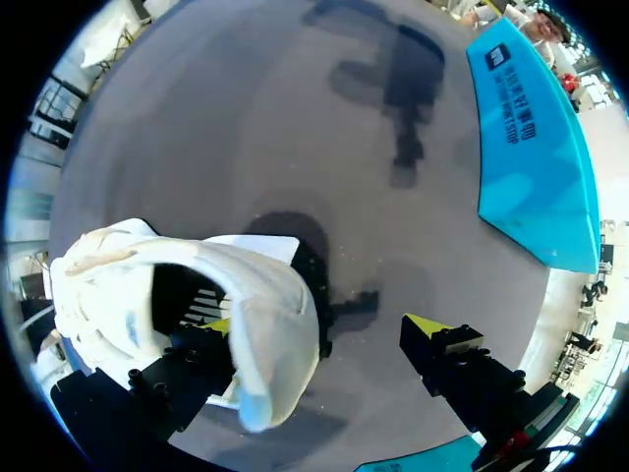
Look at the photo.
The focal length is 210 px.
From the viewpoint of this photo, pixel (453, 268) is 18.6 cm away.
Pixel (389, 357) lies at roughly 17.7 cm from the camera.
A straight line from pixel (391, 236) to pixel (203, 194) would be 16.4 cm long.
